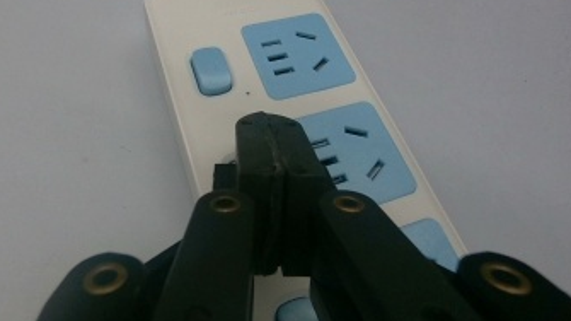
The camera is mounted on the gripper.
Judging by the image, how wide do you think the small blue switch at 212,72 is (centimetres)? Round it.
1 cm.
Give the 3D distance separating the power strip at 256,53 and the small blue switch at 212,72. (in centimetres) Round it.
2 cm.
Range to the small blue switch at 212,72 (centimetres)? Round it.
13 cm.
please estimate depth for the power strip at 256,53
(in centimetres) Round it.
13 cm.
